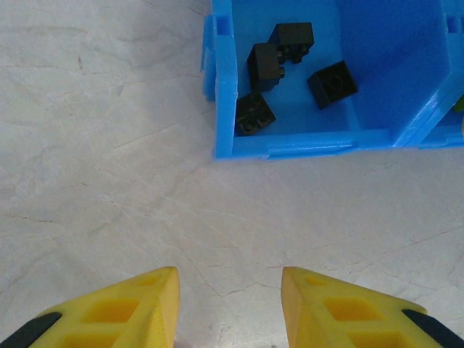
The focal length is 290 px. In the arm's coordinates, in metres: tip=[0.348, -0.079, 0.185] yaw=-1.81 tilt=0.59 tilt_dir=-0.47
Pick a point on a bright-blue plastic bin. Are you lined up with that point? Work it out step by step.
Bright-blue plastic bin: pixel (400, 46)
Where the gripper would land: (201, 236)
Gap right in the image ≈ 0.135 m
Gap up in the image ≈ 0.138 m
Image right, in the arm's axes = (cos(yaw), sin(yaw)) = (cos(-1.81), sin(-1.81)) = (-0.237, -0.972)
Image up, in the arm's axes = (-sin(yaw), cos(yaw)) = (0.972, -0.237)
Move = gap right × image right + gap up × image up = 0.135 × (-0.237, -0.972) + 0.138 × (0.972, -0.237) = (0.102, -0.164) m
Target = tip + move = (0.348, -0.079) + (0.102, -0.164) = (0.450, -0.243) m
Distance to move = √(0.102² + (-0.164)²) = 0.193 m
Lined up (within 0.02 m)? 0.193 ≥ 0.02, so no
